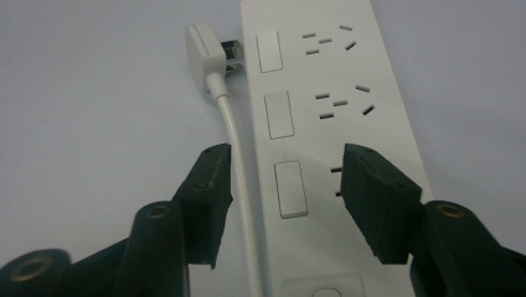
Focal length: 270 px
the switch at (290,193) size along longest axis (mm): 29
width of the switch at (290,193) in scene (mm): 13
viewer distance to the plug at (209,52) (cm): 16.7
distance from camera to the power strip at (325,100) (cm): 15.5
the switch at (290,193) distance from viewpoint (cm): 14.2
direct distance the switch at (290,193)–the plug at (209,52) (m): 0.099
